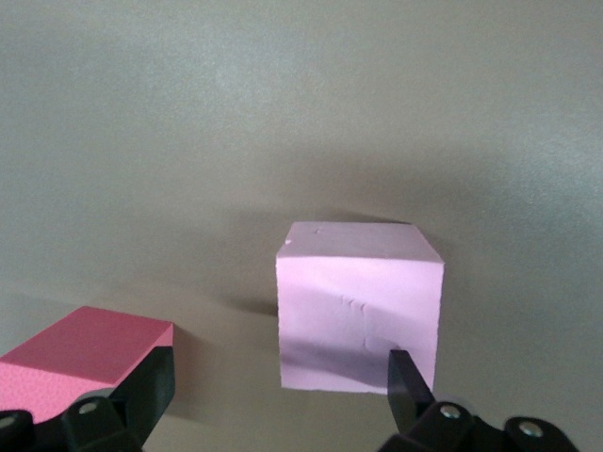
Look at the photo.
<question>what depth is the pink block at pixel (361, 282) at
(Unit: inches) Return JSON.</question>
<answer>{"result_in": 5.5}</answer>
<question>In the real world, how wide is the pink block at pixel (361, 282) in inches? Return JSON.</question>
<answer>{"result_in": 2.5}</answer>
